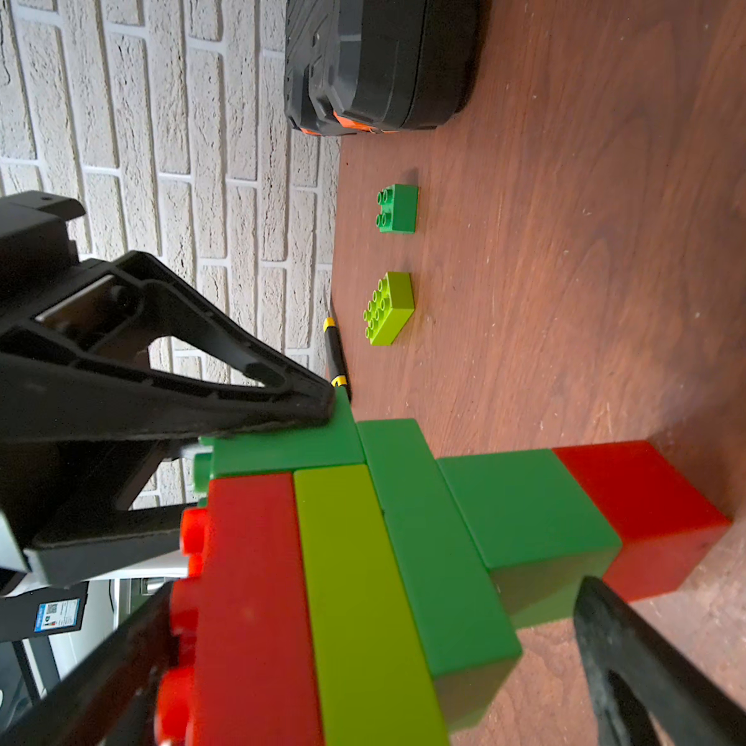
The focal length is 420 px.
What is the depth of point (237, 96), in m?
0.577
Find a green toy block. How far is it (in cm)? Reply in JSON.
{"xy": [465, 630], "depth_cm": 7.8}
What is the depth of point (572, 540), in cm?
9.9
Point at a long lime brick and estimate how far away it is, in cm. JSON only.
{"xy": [378, 697], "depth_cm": 6.7}
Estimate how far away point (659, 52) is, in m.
0.127
